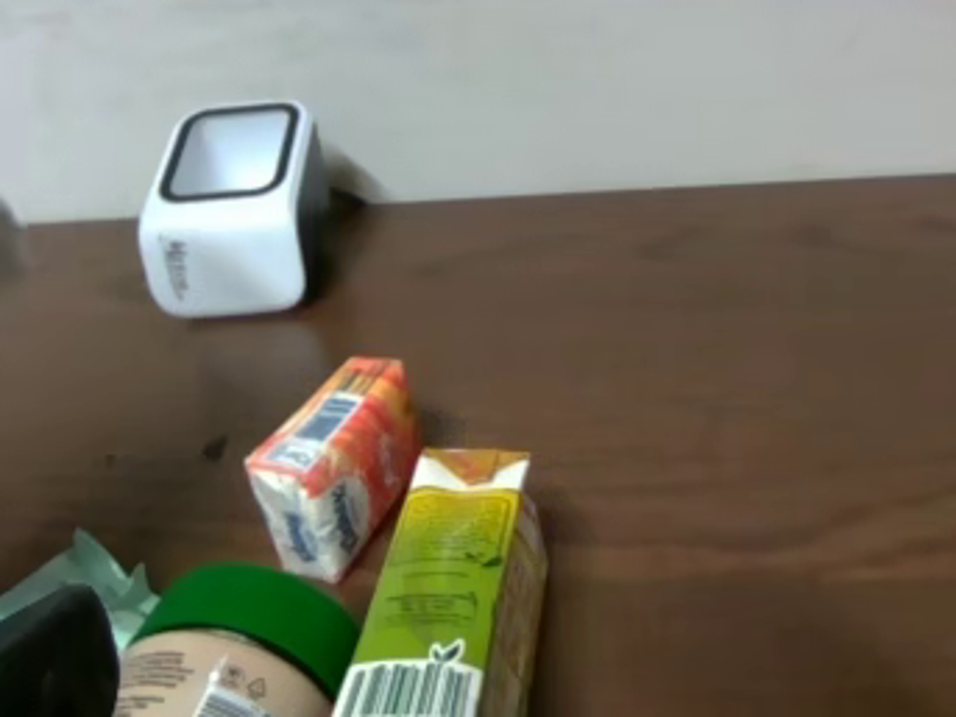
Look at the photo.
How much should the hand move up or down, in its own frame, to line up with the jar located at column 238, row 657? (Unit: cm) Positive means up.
-10
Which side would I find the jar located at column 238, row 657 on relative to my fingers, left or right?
left
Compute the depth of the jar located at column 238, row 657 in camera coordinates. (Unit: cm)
22
